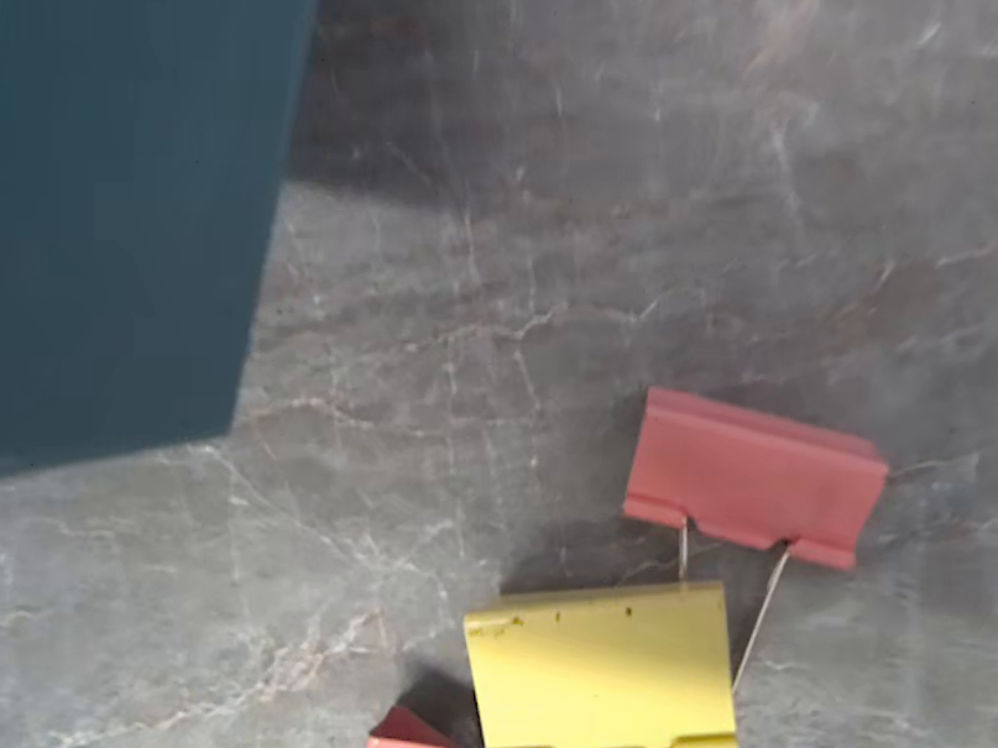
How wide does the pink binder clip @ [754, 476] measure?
about 0.03 m
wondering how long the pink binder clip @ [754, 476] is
about 0.05 m
